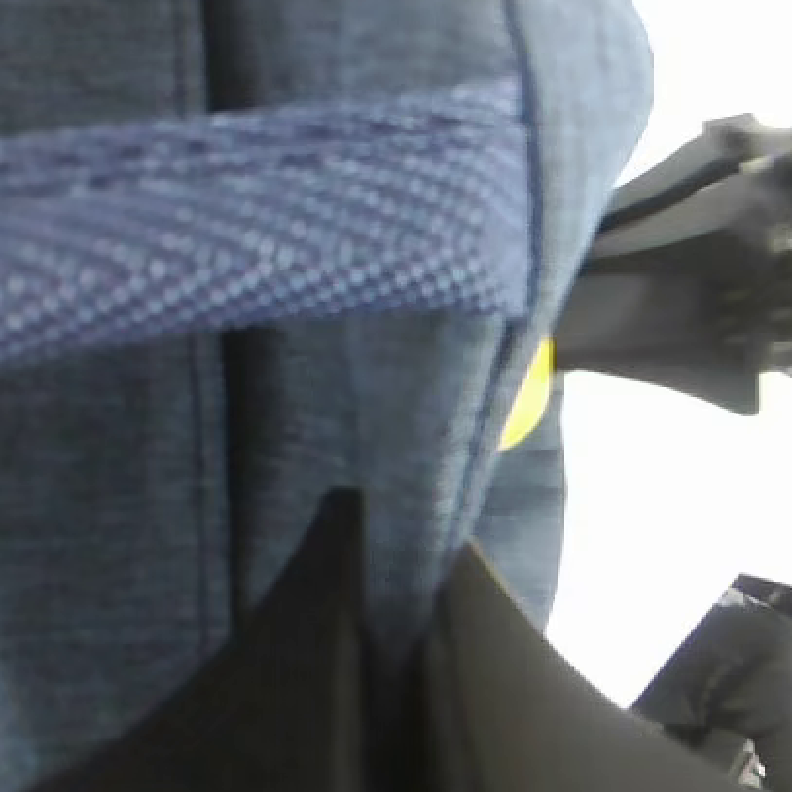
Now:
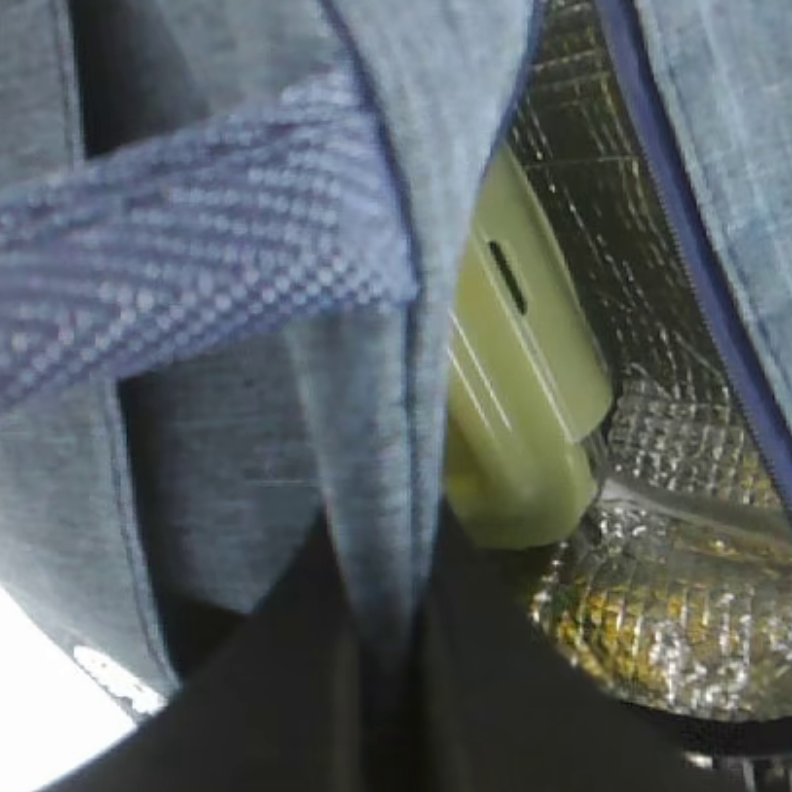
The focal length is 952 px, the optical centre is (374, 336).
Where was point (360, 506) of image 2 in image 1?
moved
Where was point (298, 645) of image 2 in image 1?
on the gripper
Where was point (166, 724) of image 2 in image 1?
on the gripper
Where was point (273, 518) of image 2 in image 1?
moved
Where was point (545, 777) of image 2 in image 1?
on the gripper
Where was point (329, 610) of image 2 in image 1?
on the gripper
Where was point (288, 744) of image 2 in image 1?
on the gripper
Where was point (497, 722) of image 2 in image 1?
on the gripper
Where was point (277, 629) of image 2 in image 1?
on the gripper
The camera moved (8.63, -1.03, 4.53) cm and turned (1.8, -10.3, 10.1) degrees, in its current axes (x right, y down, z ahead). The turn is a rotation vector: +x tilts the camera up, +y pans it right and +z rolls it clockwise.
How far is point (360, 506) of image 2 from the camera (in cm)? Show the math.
Match in image 1: it moved, so can't triangulate
Depth by eye ≈ 8.8 cm
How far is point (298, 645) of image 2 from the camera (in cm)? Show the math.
Match in image 1: it moves with the camera, so can't triangulate
Depth by eye ≈ 8.3 cm
